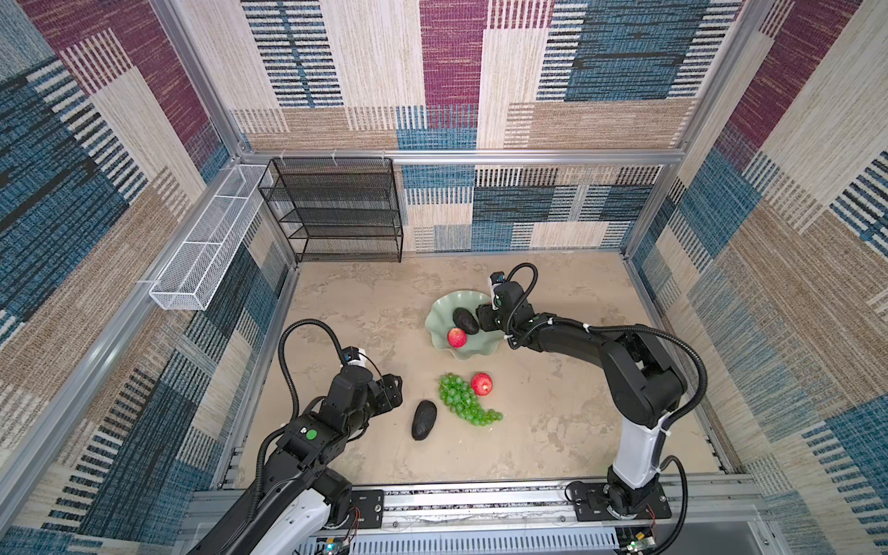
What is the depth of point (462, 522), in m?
0.74
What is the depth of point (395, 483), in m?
0.79
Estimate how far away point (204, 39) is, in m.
0.76
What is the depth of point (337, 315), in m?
1.07
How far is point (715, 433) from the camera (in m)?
0.89
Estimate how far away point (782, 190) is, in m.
0.69
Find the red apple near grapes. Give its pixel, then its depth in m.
(482, 384), 0.878 m
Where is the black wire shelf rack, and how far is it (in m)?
(329, 210), 1.122 m
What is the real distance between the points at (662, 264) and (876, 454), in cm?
63.3
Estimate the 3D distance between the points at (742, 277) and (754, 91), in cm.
39.8
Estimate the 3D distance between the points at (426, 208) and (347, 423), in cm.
73.6
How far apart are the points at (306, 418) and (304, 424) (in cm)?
1.2
